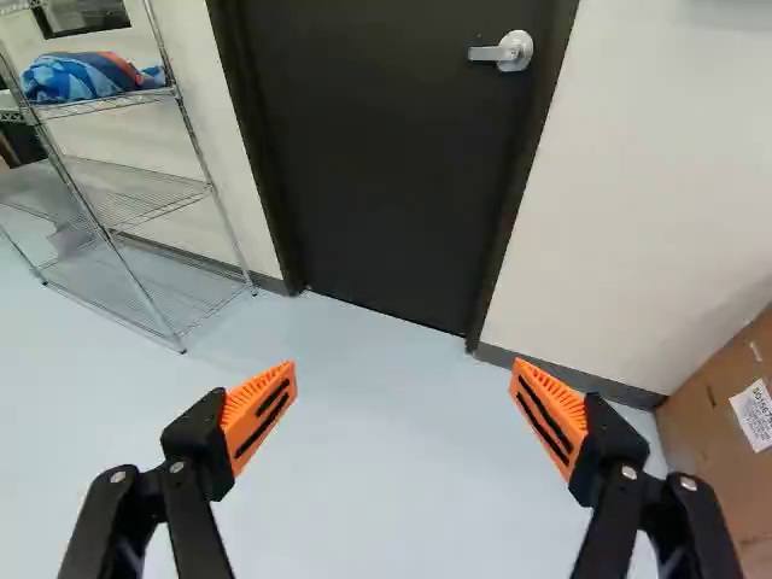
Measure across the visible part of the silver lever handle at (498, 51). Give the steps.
Real span ≈ 14.7 cm
Endpoints: (468, 51), (532, 51)
Apparent span = 532 - 468 = 64 px
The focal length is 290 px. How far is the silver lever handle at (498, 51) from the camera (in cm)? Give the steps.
Depth = focal length * real span / apparent span = 290 * 14.7 / 64 = 66.6 cm
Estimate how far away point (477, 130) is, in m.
0.790
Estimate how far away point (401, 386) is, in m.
1.060
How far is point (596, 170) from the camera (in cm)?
69.1
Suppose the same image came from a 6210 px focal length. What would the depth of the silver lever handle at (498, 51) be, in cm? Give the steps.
Depth = focal length * real span / apparent span = 6210 * 14.7 / 64 = 1426.4 cm
